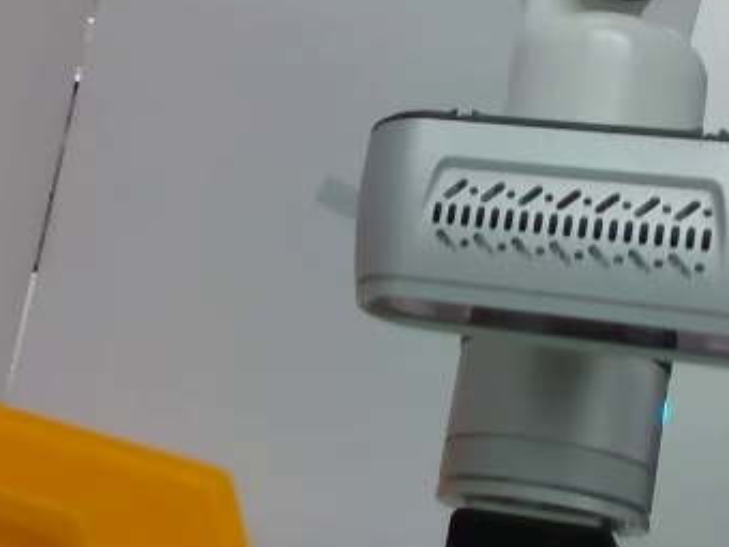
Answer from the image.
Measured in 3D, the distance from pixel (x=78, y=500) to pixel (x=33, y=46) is 37.0 cm.
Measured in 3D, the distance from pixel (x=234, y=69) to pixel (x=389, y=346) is 21.6 cm.
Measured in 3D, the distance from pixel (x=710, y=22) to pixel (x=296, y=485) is 194.3 cm.
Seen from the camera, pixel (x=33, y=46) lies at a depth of 85.9 cm.
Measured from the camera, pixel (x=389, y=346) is 88.2 cm away.
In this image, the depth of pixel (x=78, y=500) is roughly 59.6 cm.
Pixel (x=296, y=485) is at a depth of 89.0 cm.
